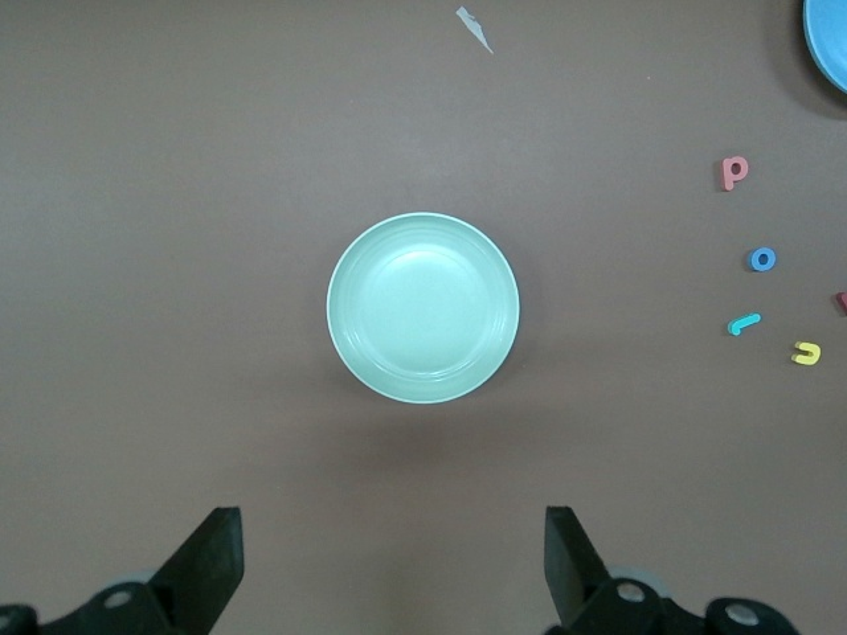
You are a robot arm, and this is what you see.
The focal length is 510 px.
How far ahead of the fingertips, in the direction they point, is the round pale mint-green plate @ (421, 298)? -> 15.1in
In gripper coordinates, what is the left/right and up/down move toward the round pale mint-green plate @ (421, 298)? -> 0.1in right, 2.2in up
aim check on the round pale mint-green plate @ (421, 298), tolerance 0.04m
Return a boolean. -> false
